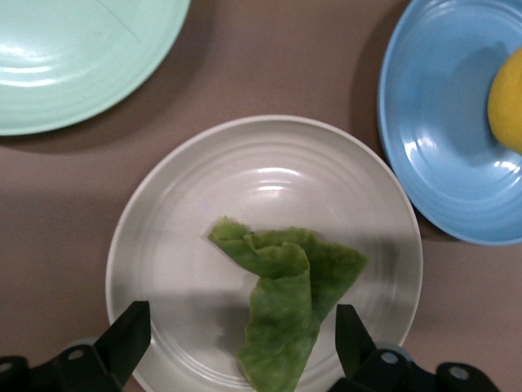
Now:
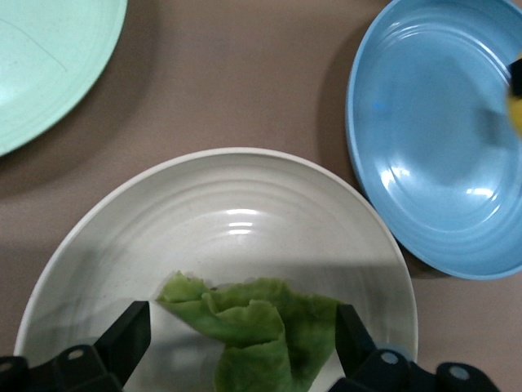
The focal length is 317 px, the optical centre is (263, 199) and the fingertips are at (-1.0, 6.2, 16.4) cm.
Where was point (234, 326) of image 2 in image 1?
[268, 263]
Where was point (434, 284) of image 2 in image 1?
[443, 247]
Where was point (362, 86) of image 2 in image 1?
[397, 61]
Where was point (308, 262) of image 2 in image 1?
[332, 217]
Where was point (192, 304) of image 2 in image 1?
[235, 242]
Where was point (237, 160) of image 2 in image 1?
[279, 126]
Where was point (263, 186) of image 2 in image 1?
[299, 150]
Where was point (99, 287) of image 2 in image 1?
[162, 224]
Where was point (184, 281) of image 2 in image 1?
[229, 224]
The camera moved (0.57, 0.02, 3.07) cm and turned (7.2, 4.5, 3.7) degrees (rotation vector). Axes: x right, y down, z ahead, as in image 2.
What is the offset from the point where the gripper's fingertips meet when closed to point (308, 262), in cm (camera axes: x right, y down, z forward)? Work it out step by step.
In image 1: (332, 217)
Lens distortion: small
With the camera's turn undone = (332, 217) rotated by (-7.2, -4.5, -3.7) degrees = (309, 253)
Disparity in y = 253 − 262 = -9 px, too small to triangulate
Depth by eye ≈ 18.8 cm
Right of the camera = (x − centre x) × depth / focal length = (308 − 263) × 18.8 / 317 = 2.7 cm
Down from the camera = (y − centre y) × depth / focal length = (262 − 199) × 18.8 / 317 = 3.7 cm
From the fingertips = (right, down, depth) − fingertips = (2.7, 3.7, 18.8) − (-1.0, 6.2, 16.4) = (3.7, -2.5, 2.4) cm
Is that point where the fingertips would close? no
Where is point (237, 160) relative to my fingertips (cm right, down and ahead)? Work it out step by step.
In image 1: (279, 126)
Lens distortion: small
With the camera's turn undone = (279, 126) rotated by (-7.2, -4.5, -3.7) degrees = (251, 167)
Disparity in x = 251 − 237 = 14 px
Pixels from centre = 251 − 263 = -12 px
Depth = (focal length × move right − pixels from centre × move ahead) / disparity = (317 × 0.57 − (-12) × 3.07) / 14 = (180.69 − (-36.84)) / 14 = 217.53 / 14 = 15.5 cm
Right of the camera = (x − centre x) × depth / focal length = (237 − 263) × 15.5 / 317 = -1.3 cm
Down from the camera = (y − centre y) × depth / focal length = (160 − 199) × 15.5 / 317 = -1.9 cm
From the fingertips = (right, down, depth) − fingertips = (-1.3, -1.9, 15.5) − (-1.0, 6.2, 16.4) = (-0.3, -8.1, -0.9) cm
Is that point where the fingertips would close? no
